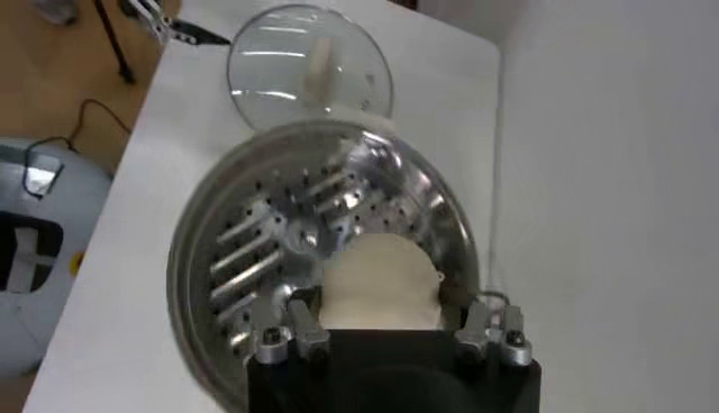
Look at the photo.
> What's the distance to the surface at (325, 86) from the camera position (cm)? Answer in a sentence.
The distance between the lens and the surface at (325, 86) is 63.0 cm.
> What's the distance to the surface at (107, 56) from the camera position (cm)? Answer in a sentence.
The distance between the lens and the surface at (107, 56) is 134.9 cm.
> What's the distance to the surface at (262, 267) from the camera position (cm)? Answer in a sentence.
The distance between the lens and the surface at (262, 267) is 39.4 cm.
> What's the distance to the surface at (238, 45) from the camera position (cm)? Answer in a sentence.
The distance between the lens and the surface at (238, 45) is 62.8 cm.
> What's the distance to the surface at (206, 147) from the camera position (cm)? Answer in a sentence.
The distance between the lens and the surface at (206, 147) is 56.7 cm.
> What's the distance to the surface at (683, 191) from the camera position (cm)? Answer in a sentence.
The distance between the lens and the surface at (683, 191) is 37.1 cm.
